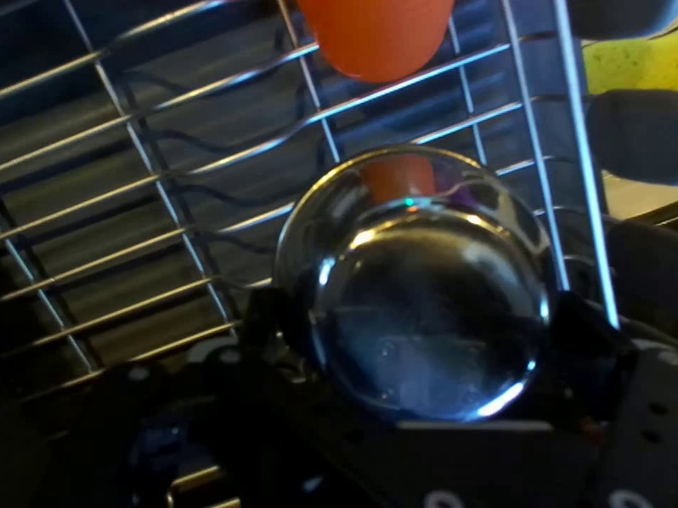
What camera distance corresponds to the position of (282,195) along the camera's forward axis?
29.0 centimetres

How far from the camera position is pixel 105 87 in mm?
252

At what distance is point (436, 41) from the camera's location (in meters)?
0.223

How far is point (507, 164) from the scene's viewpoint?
0.299 metres

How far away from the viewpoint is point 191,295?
0.299 m

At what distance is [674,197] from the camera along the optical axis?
0.371 meters

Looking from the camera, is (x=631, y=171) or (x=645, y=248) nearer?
(x=631, y=171)

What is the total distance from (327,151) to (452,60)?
0.077 meters

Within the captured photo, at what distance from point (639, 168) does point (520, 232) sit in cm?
9.4

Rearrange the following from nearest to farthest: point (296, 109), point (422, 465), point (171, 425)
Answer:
point (422, 465) → point (171, 425) → point (296, 109)

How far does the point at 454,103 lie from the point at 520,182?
0.059 m

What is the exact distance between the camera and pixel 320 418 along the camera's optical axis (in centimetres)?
8.9

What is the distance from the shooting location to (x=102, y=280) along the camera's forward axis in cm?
28.7

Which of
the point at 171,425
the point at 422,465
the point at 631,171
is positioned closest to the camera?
the point at 422,465

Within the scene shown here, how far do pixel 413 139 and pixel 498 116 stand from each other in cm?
4.6

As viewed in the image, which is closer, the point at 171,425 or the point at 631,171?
the point at 171,425

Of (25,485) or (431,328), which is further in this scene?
(25,485)

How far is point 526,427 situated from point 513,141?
226mm

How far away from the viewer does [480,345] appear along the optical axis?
5.79 inches

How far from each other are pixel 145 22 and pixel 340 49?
104 mm

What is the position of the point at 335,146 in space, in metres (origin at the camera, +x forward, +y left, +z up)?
(0.266, 0.002, 0.055)

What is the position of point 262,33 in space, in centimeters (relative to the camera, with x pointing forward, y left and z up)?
(25.7, 3.8, 11.0)

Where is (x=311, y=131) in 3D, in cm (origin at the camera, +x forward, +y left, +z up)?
(28.0, 1.5, 6.6)
